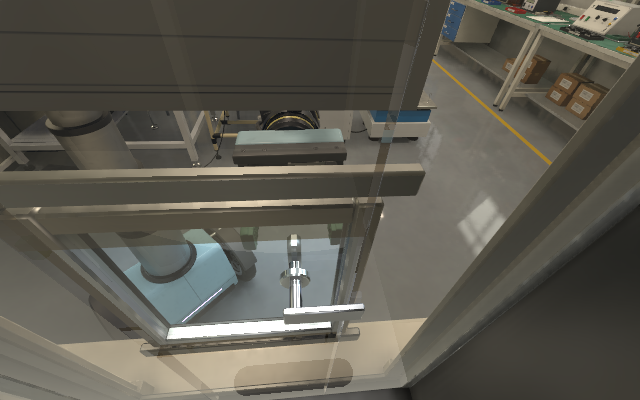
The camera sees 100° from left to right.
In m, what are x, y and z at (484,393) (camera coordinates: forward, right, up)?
(0.233, 0.143, -0.168)

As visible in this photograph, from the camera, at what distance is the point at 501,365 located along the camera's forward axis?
0.21m

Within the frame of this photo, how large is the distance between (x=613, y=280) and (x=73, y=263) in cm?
27.6

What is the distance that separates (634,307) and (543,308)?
51mm

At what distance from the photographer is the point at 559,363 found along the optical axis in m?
0.16

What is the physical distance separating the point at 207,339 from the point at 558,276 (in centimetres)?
26.0

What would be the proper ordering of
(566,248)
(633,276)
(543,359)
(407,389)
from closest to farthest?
1. (633,276)
2. (566,248)
3. (543,359)
4. (407,389)

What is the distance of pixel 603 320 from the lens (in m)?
0.14

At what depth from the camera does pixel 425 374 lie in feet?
1.13

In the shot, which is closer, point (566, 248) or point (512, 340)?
point (566, 248)

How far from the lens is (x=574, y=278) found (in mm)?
154

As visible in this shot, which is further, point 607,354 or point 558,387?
point 558,387

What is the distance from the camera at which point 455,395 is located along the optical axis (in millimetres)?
277

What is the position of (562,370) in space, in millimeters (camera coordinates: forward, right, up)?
(163, 147, -103)

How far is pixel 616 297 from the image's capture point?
0.13m

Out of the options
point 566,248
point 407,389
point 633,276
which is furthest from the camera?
point 407,389

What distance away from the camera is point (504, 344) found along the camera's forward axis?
0.21 m

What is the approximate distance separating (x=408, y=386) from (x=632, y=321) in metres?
0.34

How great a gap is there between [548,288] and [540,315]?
2.1cm

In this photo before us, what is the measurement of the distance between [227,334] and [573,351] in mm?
240

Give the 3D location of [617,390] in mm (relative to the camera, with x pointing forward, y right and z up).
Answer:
(135, 149, -96)

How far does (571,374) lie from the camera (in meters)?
0.16
